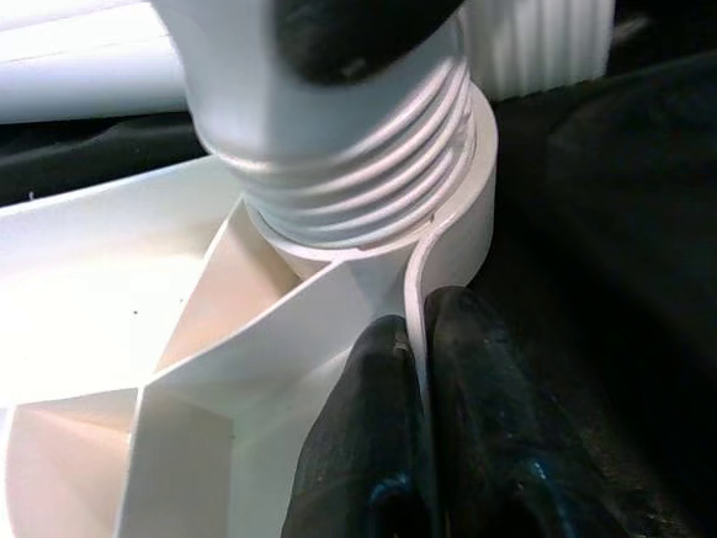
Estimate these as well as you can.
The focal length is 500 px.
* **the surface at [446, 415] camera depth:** 6.8 cm.
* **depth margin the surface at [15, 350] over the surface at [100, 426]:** 4.5 cm.
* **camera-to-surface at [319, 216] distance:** 9.0 cm.
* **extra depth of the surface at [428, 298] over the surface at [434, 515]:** 2.4 cm.
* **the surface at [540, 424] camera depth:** 6.0 cm.
